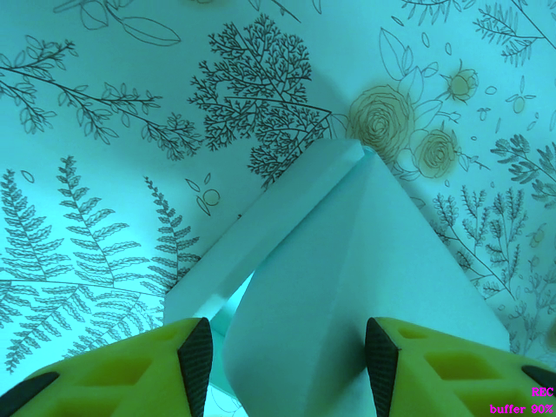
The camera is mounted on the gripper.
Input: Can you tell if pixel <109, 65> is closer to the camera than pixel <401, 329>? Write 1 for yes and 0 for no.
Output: 0
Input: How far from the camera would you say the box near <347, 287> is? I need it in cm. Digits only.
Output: 9.9
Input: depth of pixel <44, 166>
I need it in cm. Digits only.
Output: 12.5
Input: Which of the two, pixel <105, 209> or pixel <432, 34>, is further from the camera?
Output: pixel <432, 34>
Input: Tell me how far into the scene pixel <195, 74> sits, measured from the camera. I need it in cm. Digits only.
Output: 13.5
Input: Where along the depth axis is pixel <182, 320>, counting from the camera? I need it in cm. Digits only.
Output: 8.7
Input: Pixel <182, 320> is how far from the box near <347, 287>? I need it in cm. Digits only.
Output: 4.7
